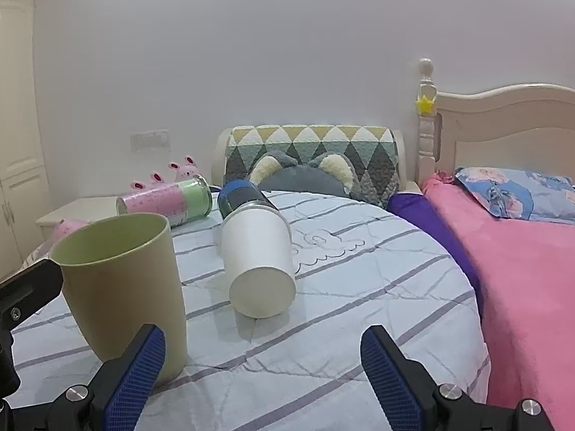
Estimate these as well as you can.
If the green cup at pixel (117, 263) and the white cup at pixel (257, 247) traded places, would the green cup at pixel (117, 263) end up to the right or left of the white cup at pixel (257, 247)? right
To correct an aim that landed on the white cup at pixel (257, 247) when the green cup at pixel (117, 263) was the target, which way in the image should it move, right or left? left
